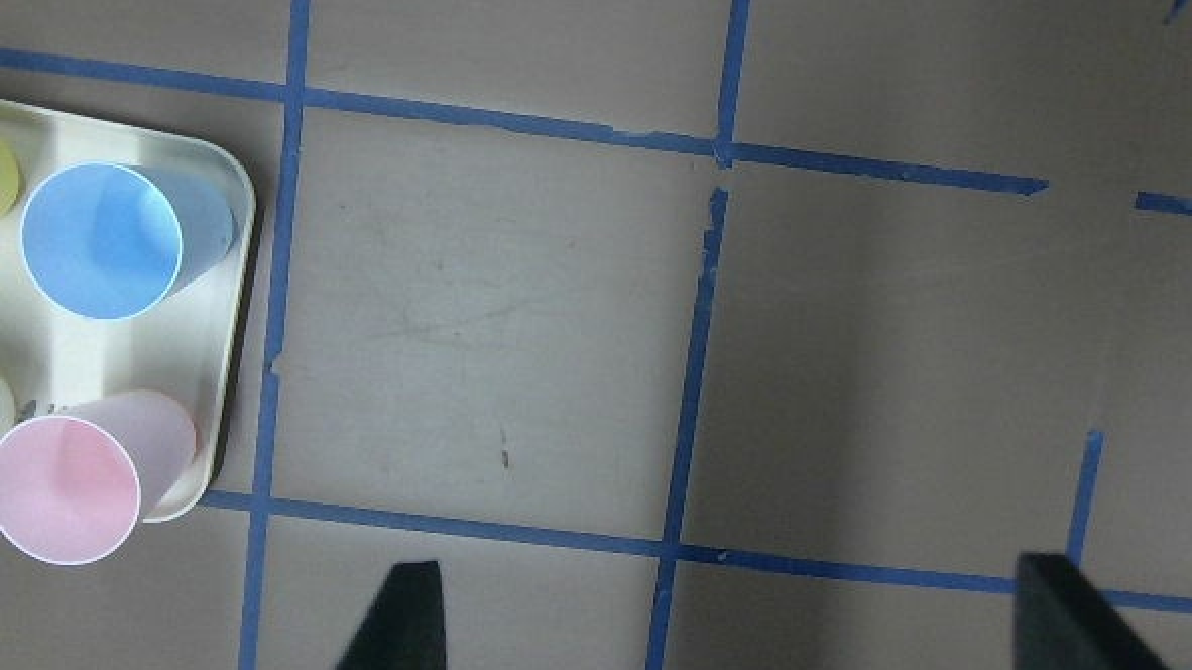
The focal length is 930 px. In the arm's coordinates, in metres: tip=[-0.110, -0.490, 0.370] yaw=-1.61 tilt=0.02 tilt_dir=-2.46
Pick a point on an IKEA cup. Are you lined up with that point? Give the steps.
IKEA cup: pixel (117, 237)
Where the gripper would land: (662, 261)
Gap right in the image: about -0.289 m
Gap up in the image: about 0.021 m
Image right, in the arm's axes = (cos(yaw), sin(yaw)) = (cos(-1.61), sin(-1.61)) = (-0.039, -0.999)
Image up, in the arm's axes = (-sin(yaw), cos(yaw)) = (0.999, -0.039)
Move = gap right * image right + gap up * image up = -0.289 * (-0.039, -0.999) + 0.021 * (0.999, -0.039) = (0.032, 0.288) m
New position = tip + move = (-0.110, -0.490) + (0.032, 0.288) = (-0.078, -0.202) m
Distance to move = sqrt(0.032^2 + 0.288^2) = 0.290 m
Lined up (within 0.02 m)? 0.290 >= 0.02, so no
